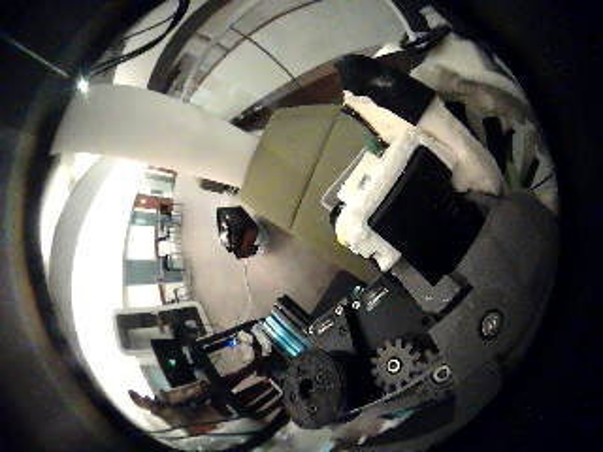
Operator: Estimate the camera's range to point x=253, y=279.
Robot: 155.0 centimetres
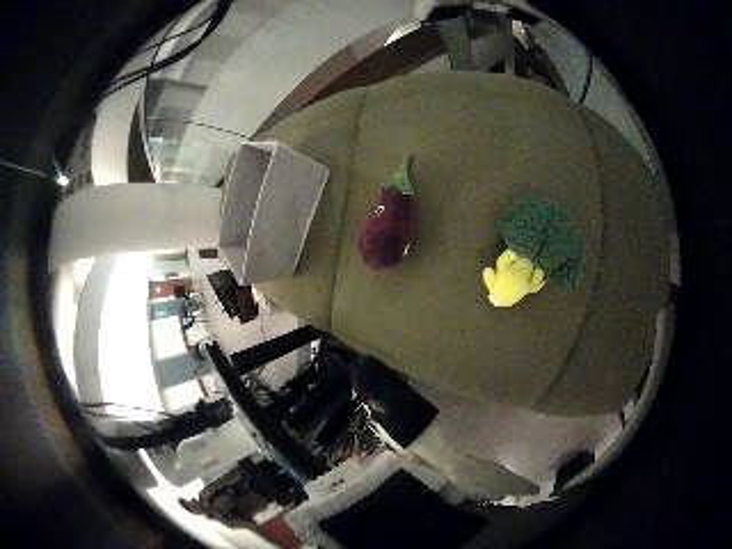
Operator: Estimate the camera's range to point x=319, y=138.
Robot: 42.4 centimetres
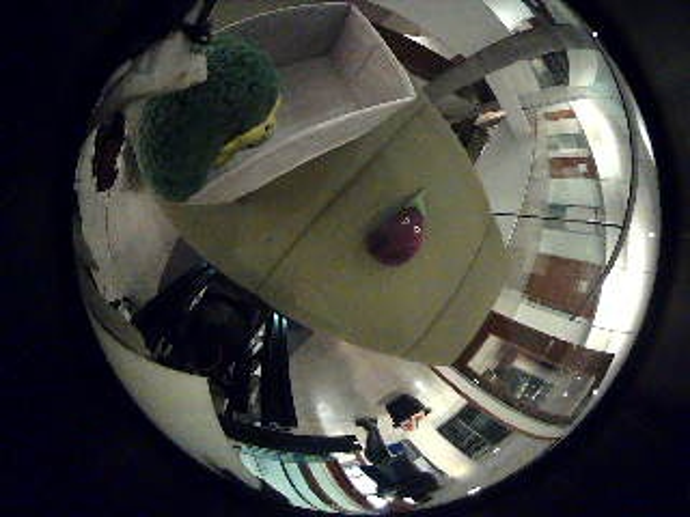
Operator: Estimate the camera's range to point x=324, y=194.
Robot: 32.7 centimetres
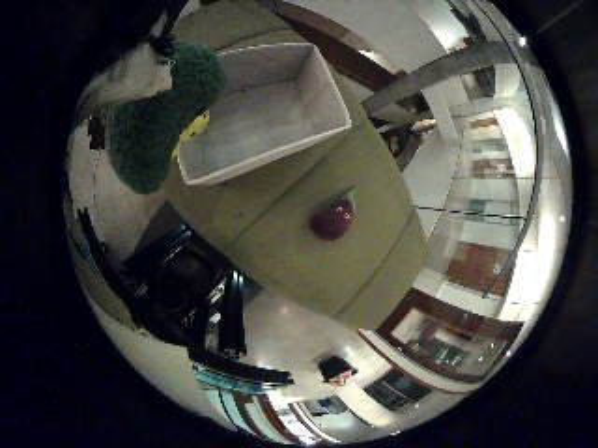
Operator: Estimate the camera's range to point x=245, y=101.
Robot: 32.1 centimetres
